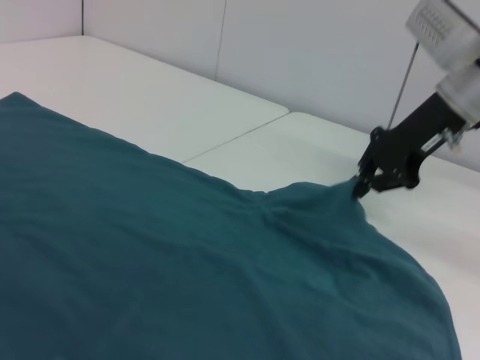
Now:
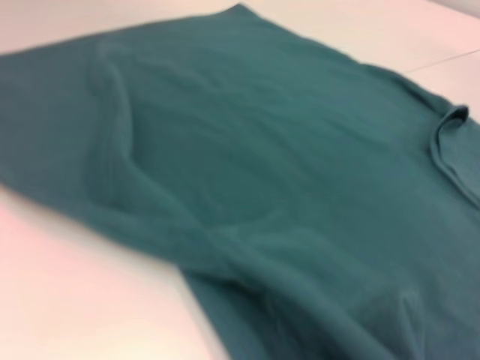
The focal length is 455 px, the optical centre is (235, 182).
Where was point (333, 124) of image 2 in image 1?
[122, 230]
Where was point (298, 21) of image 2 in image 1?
[84, 109]
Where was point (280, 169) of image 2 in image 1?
[61, 299]
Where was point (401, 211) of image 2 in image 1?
[194, 324]
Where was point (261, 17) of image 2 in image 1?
[41, 107]
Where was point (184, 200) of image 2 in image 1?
out of view
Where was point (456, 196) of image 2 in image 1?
[245, 294]
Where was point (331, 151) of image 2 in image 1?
[121, 264]
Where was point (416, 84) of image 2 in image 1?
[203, 172]
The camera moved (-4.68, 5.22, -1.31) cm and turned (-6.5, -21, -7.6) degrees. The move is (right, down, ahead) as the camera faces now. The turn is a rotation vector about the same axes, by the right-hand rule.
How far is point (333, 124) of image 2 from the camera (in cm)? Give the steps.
Same point in image 1: (122, 230)
Lens distortion: small
Without the rotation = (122, 230) rotated by (6.5, 21, 7.6) degrees = (289, 173)
Disparity in y = 173 - 124 = 49 px
Pixels from centre = 173 - 182 = -9 px
Depth = (focal length * move down - pixels from centre * move ahead) / disparity = (455 * 5.22 - (-9) * (-1.31)) / 49 = (2375.1 - 11.79) / 49 = 2363.31 / 49 = 48.2 cm
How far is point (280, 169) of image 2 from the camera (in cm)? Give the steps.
Same point in image 1: (61, 299)
Lens distortion: small
Without the rotation = (61, 299) rotated by (6.5, 21, 7.6) degrees = (228, 228)
Disparity in y = 228 - 169 = 59 px
Pixels from centre = 228 - 182 = 46 px
Depth = (focal length * move down - pixels from centre * move ahead) / disparity = (455 * 5.22 - 46 * (-1.31)) / 59 = (2375.1 - (-60.26)) / 59 = 2435.36 / 59 = 41.3 cm
